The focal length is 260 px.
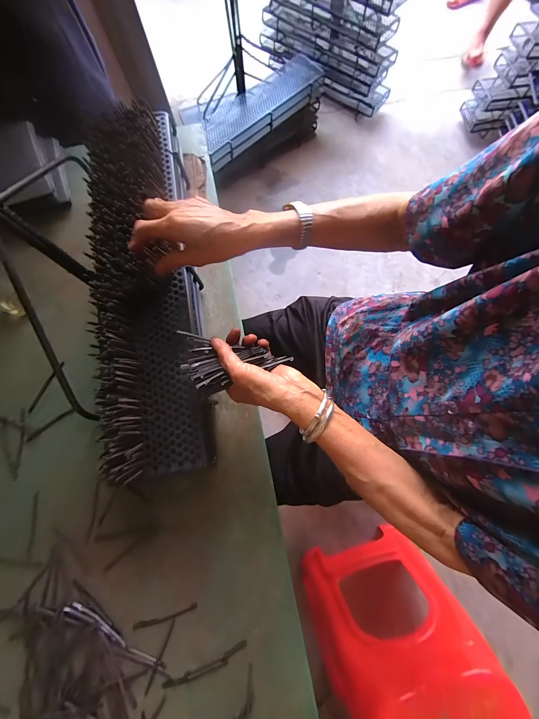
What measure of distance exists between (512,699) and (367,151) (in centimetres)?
188.1

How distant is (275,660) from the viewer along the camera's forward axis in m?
0.384

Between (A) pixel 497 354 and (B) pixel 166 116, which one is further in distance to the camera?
(B) pixel 166 116

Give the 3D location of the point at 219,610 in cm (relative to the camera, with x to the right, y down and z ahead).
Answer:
(-7.4, 37.3, 39.1)

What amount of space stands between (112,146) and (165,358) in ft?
1.169

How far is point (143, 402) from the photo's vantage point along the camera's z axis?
38.1 cm

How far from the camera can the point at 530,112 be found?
121.1 cm

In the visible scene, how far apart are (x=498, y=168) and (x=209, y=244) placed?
0.904 ft

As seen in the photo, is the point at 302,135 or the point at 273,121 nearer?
the point at 273,121

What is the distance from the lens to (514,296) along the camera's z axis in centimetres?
18.9

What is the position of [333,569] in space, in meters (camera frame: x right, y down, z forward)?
(0.196, 0.644, 0.809)

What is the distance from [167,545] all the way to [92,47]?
1044mm

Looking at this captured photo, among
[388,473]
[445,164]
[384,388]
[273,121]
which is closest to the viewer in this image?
[388,473]

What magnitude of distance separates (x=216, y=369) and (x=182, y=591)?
0.349 metres

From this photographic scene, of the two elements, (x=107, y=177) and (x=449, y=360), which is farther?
(x=107, y=177)

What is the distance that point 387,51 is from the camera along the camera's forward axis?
1.182 metres

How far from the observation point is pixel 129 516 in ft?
1.362

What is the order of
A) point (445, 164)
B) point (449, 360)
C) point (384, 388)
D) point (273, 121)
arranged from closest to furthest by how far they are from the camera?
point (449, 360), point (384, 388), point (273, 121), point (445, 164)

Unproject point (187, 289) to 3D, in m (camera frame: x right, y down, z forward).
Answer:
(-0.126, -0.108, 0.407)

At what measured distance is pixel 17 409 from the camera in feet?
1.472

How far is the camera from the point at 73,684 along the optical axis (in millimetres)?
363

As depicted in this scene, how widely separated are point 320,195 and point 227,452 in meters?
1.285

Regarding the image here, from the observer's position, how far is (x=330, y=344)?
1.694 ft
